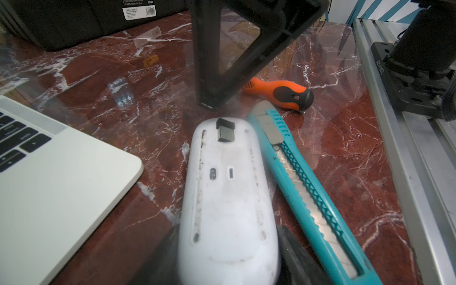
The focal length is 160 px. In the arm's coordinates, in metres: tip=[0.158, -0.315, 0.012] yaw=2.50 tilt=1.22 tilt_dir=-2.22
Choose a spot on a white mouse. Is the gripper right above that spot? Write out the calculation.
White mouse: pixel (227, 210)
Where the gripper would land: (228, 231)
Gap right in the image ≈ -0.001 m
Gap up in the image ≈ 0.004 m
Image right, in the arm's axes = (cos(yaw), sin(yaw)) = (cos(2.50), sin(2.50)) = (-0.801, 0.598)
Image up, in the arm's axes = (-sin(yaw), cos(yaw)) = (-0.598, -0.801)
Move = gap right × image right + gap up × image up = -0.001 × (-0.801, 0.598) + 0.004 × (-0.598, -0.801) = (-0.002, -0.004) m
Target = tip + move = (0.158, -0.315) + (-0.002, -0.004) = (0.156, -0.319) m
Length of the move = √((-0.002)² + (-0.004)²) = 0.004 m
Lined up (within 0.02 m)? 0.004 < 0.02, so yes
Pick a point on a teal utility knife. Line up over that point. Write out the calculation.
Teal utility knife: pixel (308, 197)
Where the gripper would land: (228, 231)
Gap right in the image ≈ 0.055 m
Gap up in the image ≈ 0.020 m
Image right, in the arm's axes = (cos(yaw), sin(yaw)) = (cos(2.50), sin(2.50)) = (-0.801, 0.598)
Image up, in the arm's axes = (-sin(yaw), cos(yaw)) = (-0.598, -0.801)
Move = gap right × image right + gap up × image up = 0.055 × (-0.801, 0.598) + 0.020 × (-0.598, -0.801) = (-0.056, 0.017) m
Target = tip + move = (0.158, -0.315) + (-0.056, 0.017) = (0.102, -0.298) m
Length of the move = √((-0.056)² + 0.017²) = 0.059 m
Lined up to begin with (within 0.02 m)? 0.059 ≥ 0.02, so no
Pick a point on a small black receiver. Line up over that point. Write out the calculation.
Small black receiver: pixel (226, 130)
Where the gripper would land: (228, 231)
Gap right in the image ≈ -0.001 m
Gap up in the image ≈ 0.060 m
Image right, in the arm's axes = (cos(yaw), sin(yaw)) = (cos(2.50), sin(2.50)) = (-0.801, 0.598)
Image up, in the arm's axes = (-sin(yaw), cos(yaw)) = (-0.598, -0.801)
Move = gap right × image right + gap up × image up = -0.001 × (-0.801, 0.598) + 0.060 × (-0.598, -0.801) = (-0.035, -0.049) m
Target = tip + move = (0.158, -0.315) + (-0.035, -0.049) = (0.123, -0.364) m
Length of the move = √((-0.035)² + (-0.049)²) = 0.060 m
Lined up to begin with (within 0.02 m)? 0.060 ≥ 0.02, so no
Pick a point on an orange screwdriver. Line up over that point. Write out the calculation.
Orange screwdriver: pixel (283, 92)
Where the gripper would land: (228, 231)
Gap right in the image ≈ 0.060 m
Gap up in the image ≈ 0.125 m
Image right, in the arm's axes = (cos(yaw), sin(yaw)) = (cos(2.50), sin(2.50)) = (-0.801, 0.598)
Image up, in the arm's axes = (-sin(yaw), cos(yaw)) = (-0.598, -0.801)
Move = gap right × image right + gap up × image up = 0.060 × (-0.801, 0.598) + 0.125 × (-0.598, -0.801) = (-0.123, -0.064) m
Target = tip + move = (0.158, -0.315) + (-0.123, -0.064) = (0.035, -0.379) m
Length of the move = √((-0.123)² + (-0.064)²) = 0.139 m
Lined up to begin with (within 0.02 m)? 0.139 ≥ 0.02, so no
